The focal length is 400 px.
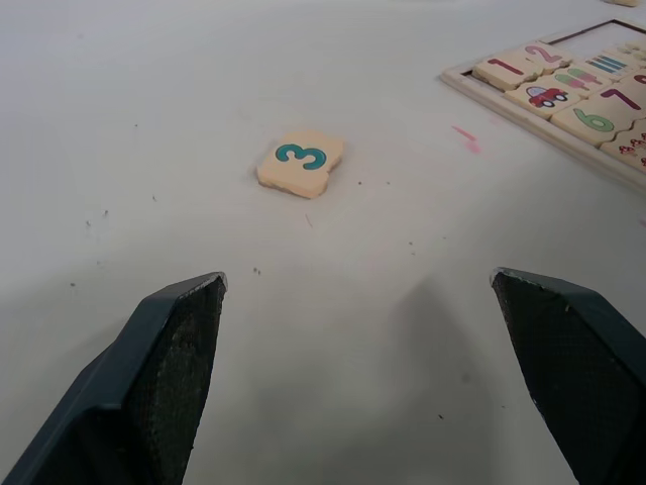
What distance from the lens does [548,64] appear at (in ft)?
0.762

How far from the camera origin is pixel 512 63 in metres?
0.229

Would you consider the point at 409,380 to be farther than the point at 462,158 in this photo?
No

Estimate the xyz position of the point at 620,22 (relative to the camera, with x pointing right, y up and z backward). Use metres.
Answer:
(0.231, 0.170, -0.307)

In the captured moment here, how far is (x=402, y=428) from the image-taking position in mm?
97

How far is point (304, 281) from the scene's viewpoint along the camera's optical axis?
124mm

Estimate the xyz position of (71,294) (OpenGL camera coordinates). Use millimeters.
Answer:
(-73, -15, -114)

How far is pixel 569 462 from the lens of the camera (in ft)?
0.237

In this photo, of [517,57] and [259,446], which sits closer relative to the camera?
[259,446]

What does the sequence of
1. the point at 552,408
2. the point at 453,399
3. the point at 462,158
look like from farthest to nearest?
the point at 462,158, the point at 453,399, the point at 552,408

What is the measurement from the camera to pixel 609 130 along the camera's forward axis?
19.0cm

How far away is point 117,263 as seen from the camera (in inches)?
4.84

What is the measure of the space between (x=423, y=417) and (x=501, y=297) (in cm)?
3.6

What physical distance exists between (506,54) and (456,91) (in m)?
0.055

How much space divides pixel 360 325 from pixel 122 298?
2.73 inches

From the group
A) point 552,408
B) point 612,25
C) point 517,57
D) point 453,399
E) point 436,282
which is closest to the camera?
point 552,408

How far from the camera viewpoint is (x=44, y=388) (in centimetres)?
9.7

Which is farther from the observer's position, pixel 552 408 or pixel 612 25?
pixel 612 25

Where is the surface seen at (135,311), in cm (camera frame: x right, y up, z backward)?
(-3.3, -1.2, -7.0)

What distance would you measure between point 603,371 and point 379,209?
0.094m

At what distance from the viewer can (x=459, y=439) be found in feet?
0.316

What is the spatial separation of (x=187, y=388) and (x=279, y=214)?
0.079m

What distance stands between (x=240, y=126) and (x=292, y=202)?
5.2 cm
